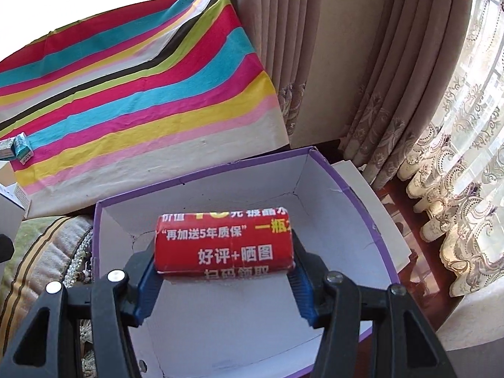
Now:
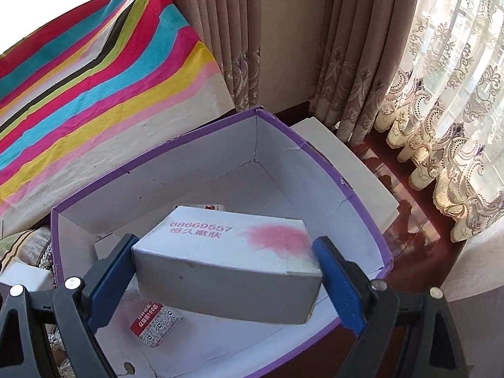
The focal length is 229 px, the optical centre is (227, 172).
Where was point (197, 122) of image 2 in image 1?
[254, 149]
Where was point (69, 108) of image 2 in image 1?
[122, 104]
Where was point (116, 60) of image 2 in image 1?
[173, 68]
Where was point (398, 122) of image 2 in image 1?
[420, 173]
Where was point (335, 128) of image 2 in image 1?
[361, 170]
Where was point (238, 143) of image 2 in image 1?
[284, 175]
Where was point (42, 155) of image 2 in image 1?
[89, 144]
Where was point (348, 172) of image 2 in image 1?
[372, 217]
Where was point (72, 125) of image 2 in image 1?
[125, 122]
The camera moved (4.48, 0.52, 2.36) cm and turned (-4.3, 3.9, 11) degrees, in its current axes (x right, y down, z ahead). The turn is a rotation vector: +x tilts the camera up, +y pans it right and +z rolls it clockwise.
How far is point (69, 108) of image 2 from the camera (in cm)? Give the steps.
Match in image 1: (122, 104)
Lens distortion: too large to triangulate
Depth: about 33.2 cm
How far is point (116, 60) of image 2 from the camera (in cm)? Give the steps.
Match in image 1: (173, 68)
Lens distortion: too large to triangulate
Depth: about 39.5 cm
